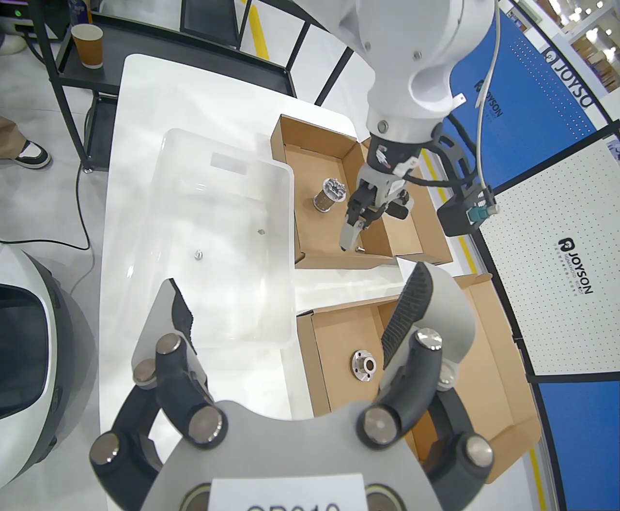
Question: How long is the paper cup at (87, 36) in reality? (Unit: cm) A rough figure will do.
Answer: 12 centimetres

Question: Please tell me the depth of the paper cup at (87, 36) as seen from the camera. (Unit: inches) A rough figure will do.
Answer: 22 inches

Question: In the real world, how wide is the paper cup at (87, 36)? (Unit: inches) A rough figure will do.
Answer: 3 inches

